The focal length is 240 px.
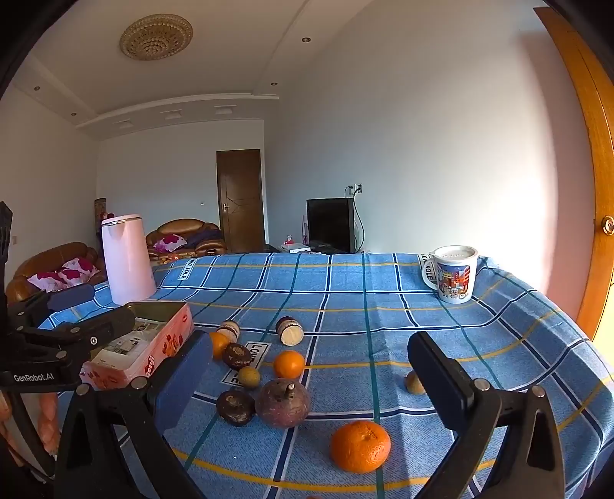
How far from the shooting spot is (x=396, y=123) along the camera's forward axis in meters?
1.294

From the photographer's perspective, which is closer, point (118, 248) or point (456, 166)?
point (118, 248)

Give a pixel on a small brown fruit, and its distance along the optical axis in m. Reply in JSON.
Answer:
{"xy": [235, 407], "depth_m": 0.182}

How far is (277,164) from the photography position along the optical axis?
3643mm

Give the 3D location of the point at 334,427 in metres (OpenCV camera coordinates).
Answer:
(0.022, 0.148, 0.177)

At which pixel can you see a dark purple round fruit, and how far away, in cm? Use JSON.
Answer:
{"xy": [283, 402], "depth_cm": 17.0}

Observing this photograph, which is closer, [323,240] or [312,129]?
[323,240]

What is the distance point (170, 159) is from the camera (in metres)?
3.523

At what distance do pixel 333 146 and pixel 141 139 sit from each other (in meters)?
3.811

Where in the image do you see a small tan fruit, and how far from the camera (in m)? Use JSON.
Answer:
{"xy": [250, 376], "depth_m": 0.231}

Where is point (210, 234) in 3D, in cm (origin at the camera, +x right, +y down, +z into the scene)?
(-158.9, -47.6, 351.1)

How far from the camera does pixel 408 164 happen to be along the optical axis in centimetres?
130.1

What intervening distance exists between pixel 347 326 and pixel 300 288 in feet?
0.585

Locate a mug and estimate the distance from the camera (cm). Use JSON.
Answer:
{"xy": [453, 275], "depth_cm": 38.0}

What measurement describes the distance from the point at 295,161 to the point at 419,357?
3.213m

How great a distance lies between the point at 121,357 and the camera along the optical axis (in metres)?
0.255

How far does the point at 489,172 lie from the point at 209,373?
1.271 meters

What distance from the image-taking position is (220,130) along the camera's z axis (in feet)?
12.497

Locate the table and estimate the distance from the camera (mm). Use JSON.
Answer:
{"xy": [499, 307], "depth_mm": 302}

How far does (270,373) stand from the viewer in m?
0.261

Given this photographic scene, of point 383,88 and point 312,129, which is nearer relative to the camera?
point 383,88

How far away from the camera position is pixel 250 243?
461.8 centimetres
